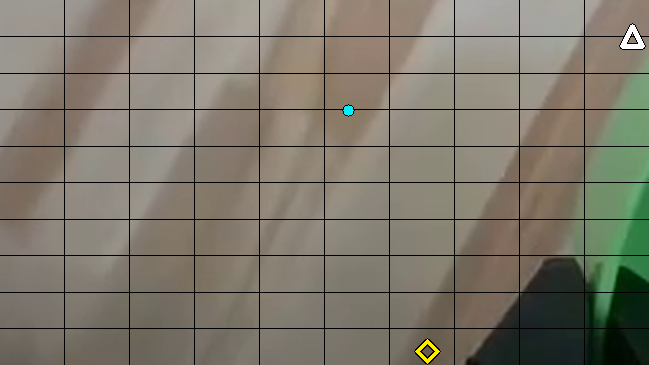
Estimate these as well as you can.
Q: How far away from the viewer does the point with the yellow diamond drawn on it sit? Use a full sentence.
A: The distance from the camera to the point with the yellow diamond drawn on it comes out to 26.6 cm.
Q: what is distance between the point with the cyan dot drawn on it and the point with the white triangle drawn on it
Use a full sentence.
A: The point with the cyan dot drawn on it and the point with the white triangle drawn on it sit about 9.5 cm from each other.
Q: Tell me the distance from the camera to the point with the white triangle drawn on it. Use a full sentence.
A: The depth of the point with the white triangle drawn on it is 25.2 cm.
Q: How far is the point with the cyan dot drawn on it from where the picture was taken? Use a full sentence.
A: The depth of the point with the cyan dot drawn on it is 25.9 cm.
